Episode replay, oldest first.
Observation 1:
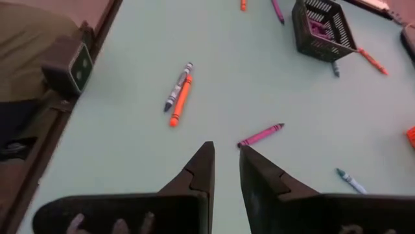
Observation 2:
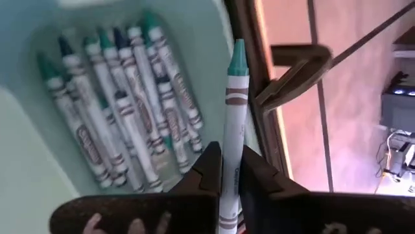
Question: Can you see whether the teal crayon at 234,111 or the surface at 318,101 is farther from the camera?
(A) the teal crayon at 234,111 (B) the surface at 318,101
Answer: (B) the surface at 318,101

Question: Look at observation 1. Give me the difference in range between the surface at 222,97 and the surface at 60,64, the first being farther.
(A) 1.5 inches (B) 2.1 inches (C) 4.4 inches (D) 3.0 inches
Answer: (C) 4.4 inches

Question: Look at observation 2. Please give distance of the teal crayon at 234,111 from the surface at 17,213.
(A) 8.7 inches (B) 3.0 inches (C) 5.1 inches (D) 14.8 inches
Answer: (C) 5.1 inches

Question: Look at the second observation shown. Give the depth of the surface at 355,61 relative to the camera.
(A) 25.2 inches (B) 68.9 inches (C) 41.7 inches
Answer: (B) 68.9 inches

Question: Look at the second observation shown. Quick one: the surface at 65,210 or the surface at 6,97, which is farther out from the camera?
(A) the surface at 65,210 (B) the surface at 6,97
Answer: (B) the surface at 6,97

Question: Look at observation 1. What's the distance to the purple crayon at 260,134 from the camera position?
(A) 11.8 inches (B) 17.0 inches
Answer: (A) 11.8 inches

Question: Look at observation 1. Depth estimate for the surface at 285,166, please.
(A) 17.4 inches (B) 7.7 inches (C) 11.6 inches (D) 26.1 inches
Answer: (C) 11.6 inches

